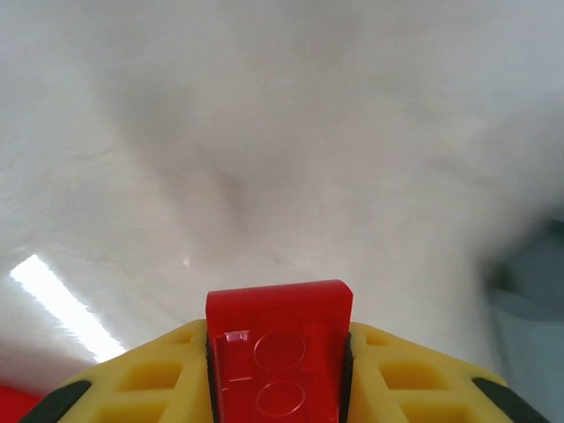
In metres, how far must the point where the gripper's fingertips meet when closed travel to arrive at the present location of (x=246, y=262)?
0.060

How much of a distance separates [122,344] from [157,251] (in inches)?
1.66

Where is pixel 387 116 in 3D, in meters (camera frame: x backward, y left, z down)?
(-0.155, -0.050, -0.043)

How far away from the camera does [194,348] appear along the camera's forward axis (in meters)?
0.074

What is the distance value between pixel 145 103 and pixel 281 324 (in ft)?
0.300

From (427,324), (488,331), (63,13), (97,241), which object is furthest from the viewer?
(488,331)

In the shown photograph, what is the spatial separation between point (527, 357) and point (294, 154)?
146 millimetres

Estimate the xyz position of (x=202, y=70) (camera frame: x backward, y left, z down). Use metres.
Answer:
(-0.124, 0.027, -0.052)

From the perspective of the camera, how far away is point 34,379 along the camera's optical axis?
132 millimetres

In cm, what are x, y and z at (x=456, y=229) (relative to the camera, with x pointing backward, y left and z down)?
(-18.7, -9.8, 0.9)

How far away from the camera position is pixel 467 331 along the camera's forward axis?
0.212 meters

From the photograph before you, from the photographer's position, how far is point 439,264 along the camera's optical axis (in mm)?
189

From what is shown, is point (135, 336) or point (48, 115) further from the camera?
point (135, 336)

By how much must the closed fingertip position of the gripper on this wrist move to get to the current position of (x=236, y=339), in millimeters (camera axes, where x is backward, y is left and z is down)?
(21, 9, -9)

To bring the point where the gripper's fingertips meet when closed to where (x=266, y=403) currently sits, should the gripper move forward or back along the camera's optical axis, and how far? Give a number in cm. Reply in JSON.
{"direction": "back", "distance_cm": 1.8}

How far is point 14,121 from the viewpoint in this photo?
110 millimetres

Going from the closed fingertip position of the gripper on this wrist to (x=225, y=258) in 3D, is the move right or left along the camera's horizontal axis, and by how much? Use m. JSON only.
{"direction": "left", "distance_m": 0.023}

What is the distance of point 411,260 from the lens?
7.15 inches

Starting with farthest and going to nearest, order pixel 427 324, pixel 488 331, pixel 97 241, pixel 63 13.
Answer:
pixel 488 331 > pixel 427 324 > pixel 97 241 > pixel 63 13

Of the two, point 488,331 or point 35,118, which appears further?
point 488,331

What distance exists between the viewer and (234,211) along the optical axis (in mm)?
142

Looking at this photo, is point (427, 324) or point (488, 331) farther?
point (488, 331)

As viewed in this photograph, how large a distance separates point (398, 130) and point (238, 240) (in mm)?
88

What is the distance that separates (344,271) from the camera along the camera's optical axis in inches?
6.64

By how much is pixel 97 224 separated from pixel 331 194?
0.314 feet

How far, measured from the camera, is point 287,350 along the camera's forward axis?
0.074 metres

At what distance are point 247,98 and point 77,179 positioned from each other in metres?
0.068
